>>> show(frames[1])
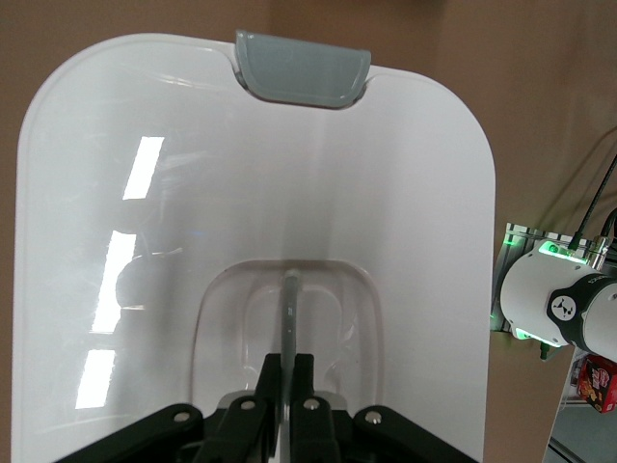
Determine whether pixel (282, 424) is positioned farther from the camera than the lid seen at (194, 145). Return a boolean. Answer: false
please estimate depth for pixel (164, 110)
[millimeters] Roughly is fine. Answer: 166 mm
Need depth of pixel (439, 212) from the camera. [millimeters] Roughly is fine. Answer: 195 mm
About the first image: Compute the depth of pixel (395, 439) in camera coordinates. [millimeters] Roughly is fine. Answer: 99 mm
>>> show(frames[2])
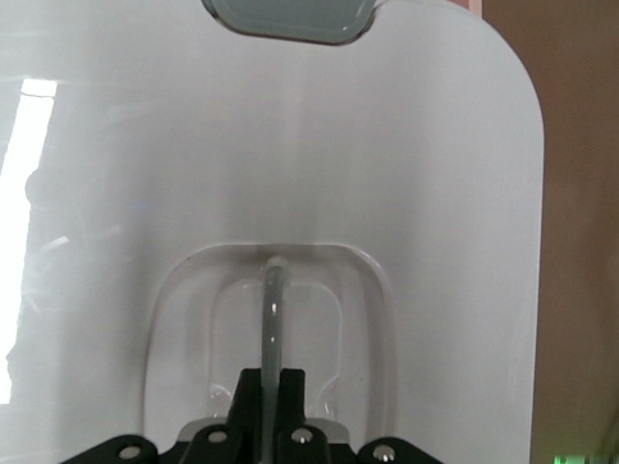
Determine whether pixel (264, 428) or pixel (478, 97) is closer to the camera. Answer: pixel (264, 428)
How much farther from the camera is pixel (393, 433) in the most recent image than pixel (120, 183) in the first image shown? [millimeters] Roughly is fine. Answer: 36 mm
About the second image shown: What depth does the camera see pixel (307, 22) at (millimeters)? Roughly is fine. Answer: 176 mm
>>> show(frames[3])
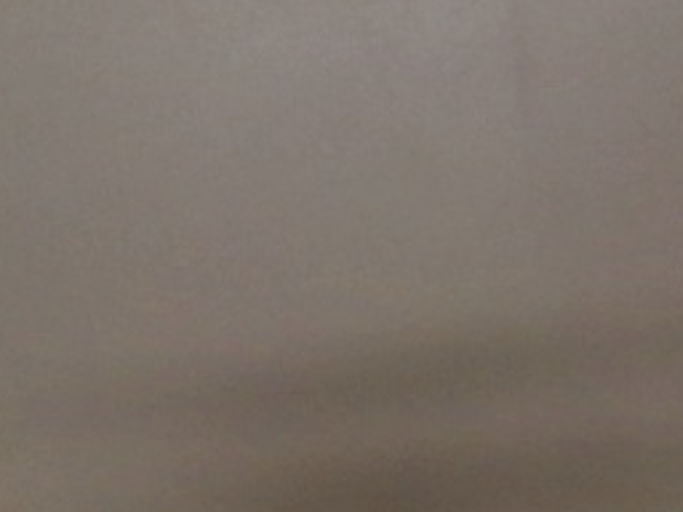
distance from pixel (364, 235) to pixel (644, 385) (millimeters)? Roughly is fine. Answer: 177 mm
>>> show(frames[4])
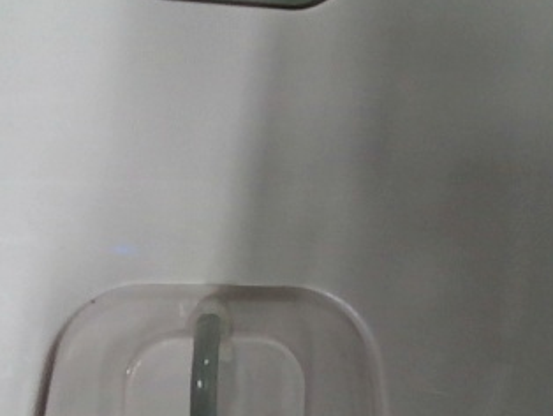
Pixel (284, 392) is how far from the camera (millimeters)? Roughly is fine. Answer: 206 mm
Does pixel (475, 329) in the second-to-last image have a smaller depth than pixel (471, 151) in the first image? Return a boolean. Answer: false
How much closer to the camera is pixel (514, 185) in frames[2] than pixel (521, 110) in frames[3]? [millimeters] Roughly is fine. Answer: 351 mm
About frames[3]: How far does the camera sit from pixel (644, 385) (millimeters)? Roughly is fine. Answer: 565 mm
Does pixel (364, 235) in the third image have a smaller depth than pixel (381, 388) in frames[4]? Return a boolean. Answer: false
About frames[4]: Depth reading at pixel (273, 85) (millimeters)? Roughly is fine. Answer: 202 mm
